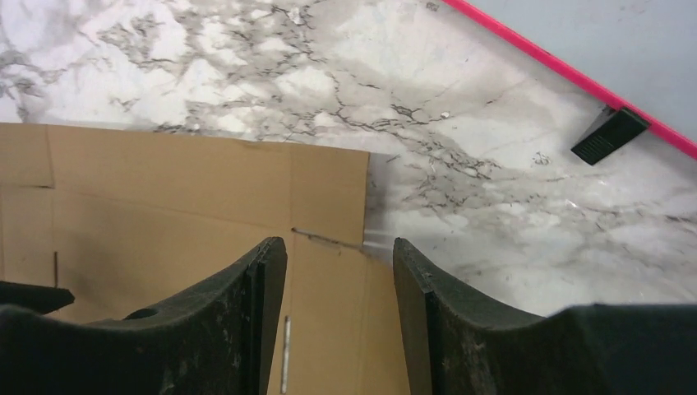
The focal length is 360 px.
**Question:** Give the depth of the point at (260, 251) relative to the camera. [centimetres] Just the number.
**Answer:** 12.1

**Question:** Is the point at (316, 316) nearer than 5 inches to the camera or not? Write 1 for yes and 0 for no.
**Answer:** 0

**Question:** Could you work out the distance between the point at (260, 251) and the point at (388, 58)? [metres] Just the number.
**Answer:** 0.150

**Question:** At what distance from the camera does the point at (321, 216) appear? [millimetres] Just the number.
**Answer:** 235

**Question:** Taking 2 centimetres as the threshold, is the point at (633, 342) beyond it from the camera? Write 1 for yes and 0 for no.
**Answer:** 1

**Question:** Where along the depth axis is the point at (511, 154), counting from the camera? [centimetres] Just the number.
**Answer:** 19.5

